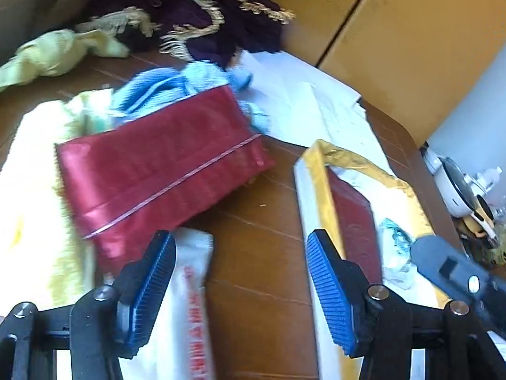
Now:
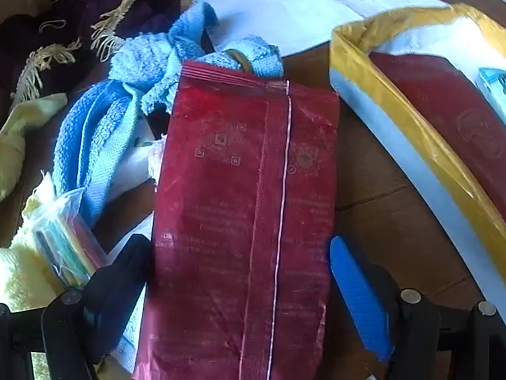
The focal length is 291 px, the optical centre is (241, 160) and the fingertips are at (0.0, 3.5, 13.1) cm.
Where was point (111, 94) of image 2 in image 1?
[179, 82]
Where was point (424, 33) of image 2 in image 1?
[367, 181]
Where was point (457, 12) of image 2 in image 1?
[398, 185]
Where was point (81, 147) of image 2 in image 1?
[144, 96]
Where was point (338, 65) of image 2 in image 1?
[306, 157]
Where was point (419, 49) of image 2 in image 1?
[357, 187]
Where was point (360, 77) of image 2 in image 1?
[313, 169]
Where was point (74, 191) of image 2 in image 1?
[124, 113]
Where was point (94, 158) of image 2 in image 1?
[146, 106]
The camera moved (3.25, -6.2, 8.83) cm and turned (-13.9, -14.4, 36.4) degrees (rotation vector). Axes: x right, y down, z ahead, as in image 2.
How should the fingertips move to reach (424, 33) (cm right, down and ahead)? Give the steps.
Same point in image 1: (367, 181)
Lens distortion: too large to triangulate
Depth by eye ≈ 19.1 cm
Right of the camera ≈ 15.4 cm
Down from the camera ≈ -10.6 cm
From the fingertips = (right, down, depth) − fingertips = (15.4, -10.6, 19.1) − (0.0, 3.5, 13.1) = (15.4, -14.1, 6.0) cm
If I closed now, would that point be between the fingertips? no
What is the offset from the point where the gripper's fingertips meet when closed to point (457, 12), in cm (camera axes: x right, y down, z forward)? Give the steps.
Same point in image 1: (398, 185)
Lens distortion: too large to triangulate
Depth by eye ≈ 18.5 cm
Right of the camera ≈ 19.8 cm
Down from the camera ≈ -13.5 cm
From the fingertips = (right, down, depth) − fingertips = (19.8, -13.5, 18.5) − (0.0, 3.5, 13.1) = (19.8, -17.0, 5.4) cm
If I closed now, would that point be between the fingertips? no
